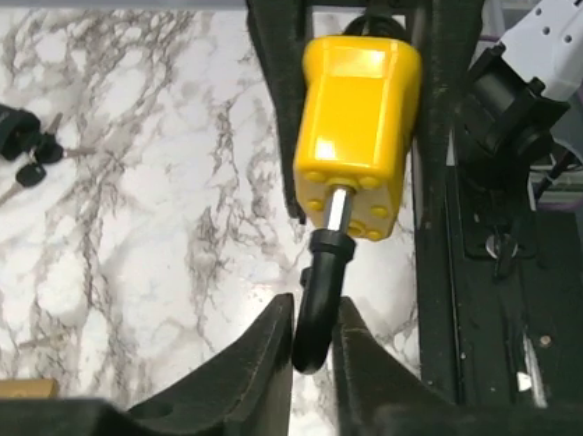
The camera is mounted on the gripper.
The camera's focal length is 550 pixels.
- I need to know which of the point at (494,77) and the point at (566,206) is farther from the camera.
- the point at (566,206)
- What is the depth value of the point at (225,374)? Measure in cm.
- 9.3 centimeters
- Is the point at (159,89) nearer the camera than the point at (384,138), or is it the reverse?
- the point at (384,138)
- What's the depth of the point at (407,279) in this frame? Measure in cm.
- 50.7 centimeters
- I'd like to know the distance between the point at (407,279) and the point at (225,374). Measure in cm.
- 43.3 centimeters
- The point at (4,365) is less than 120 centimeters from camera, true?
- yep
